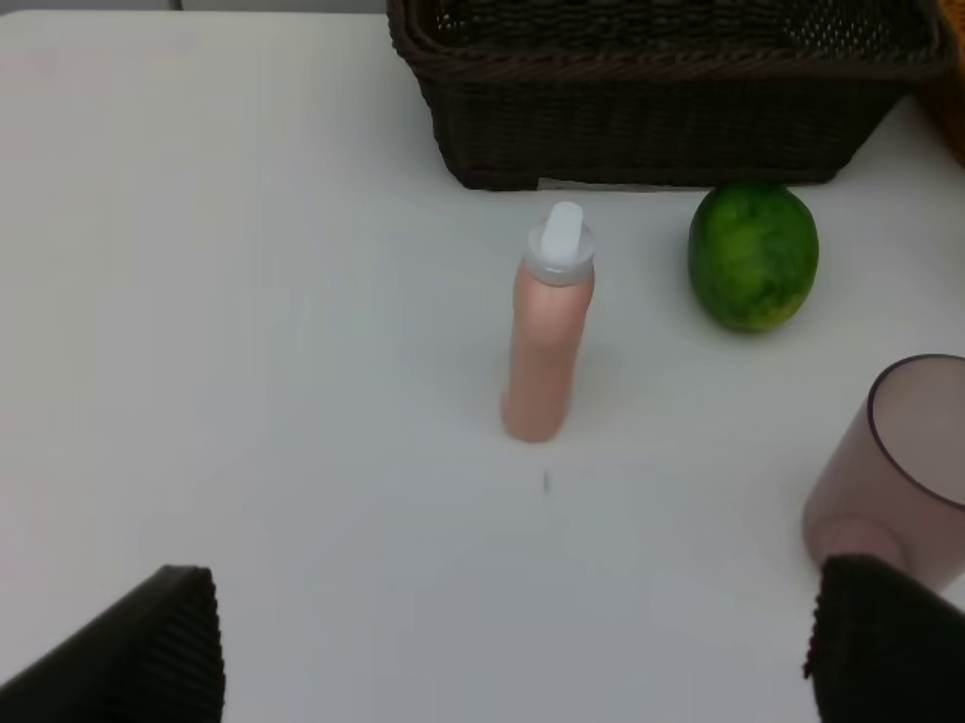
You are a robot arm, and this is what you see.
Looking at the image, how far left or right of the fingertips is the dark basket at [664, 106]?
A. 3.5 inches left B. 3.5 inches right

B.

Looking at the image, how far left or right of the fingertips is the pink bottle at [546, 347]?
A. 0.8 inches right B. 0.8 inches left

A.

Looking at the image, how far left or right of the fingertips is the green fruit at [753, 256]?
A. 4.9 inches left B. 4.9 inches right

B.

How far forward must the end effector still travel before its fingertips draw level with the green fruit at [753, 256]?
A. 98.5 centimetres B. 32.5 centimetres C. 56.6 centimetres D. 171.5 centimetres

B.

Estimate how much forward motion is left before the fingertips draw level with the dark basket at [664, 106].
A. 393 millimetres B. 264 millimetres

A.

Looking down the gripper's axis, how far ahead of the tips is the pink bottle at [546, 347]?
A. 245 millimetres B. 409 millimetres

A.

